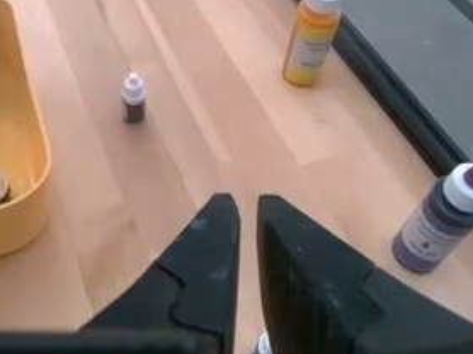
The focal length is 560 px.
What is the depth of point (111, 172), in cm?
43.0
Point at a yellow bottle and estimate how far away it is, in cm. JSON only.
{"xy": [319, 7], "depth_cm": 43.7}
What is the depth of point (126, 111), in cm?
45.0
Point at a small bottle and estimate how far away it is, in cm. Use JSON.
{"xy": [455, 206], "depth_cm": 33.2}
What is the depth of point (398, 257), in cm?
39.4
